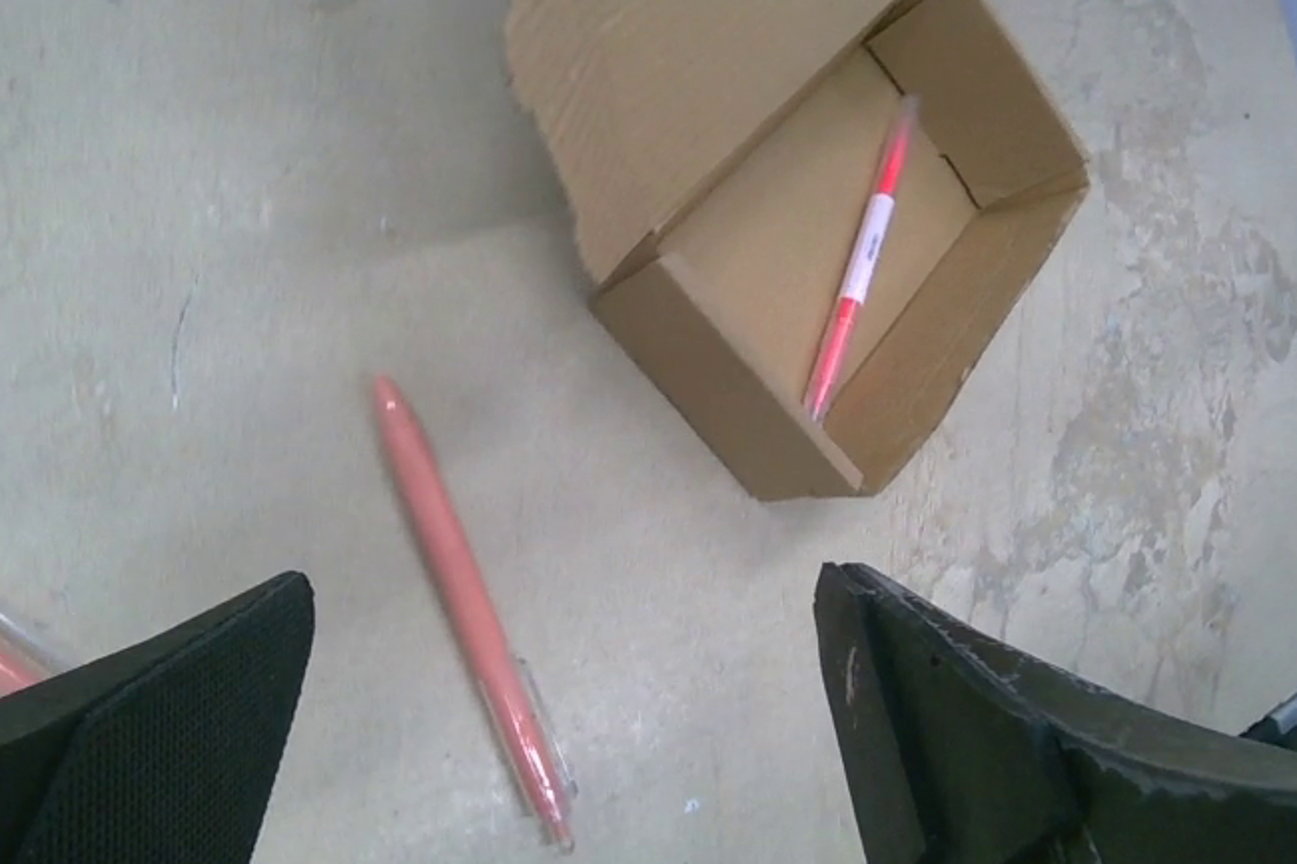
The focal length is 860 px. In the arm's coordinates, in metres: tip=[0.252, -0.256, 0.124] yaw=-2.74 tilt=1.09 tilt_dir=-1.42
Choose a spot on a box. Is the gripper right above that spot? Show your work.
Box: pixel (717, 70)
Going straight down, the gripper lands at: (424, 588)
Gap right in the picture: about 0.054 m
Gap up in the picture: about 0.136 m
Picture right, in the arm's axes = (cos(yaw), sin(yaw)) = (cos(-2.74), sin(-2.74)) = (-0.920, -0.391)
Picture up, in the arm's axes = (-sin(yaw), cos(yaw)) = (0.391, -0.920)
Move = gap right * picture right + gap up * picture up = 0.054 * (-0.920, -0.391) + 0.136 * (0.391, -0.920) = (0.003, -0.146) m
Target = tip + move = (0.252, -0.256) + (0.003, -0.146) = (0.255, -0.402) m
Length of the move = sqrt(0.003^2 + (-0.146)^2) = 0.146 m
Lined up (within 0.02 m)? 0.146 >= 0.02, so no
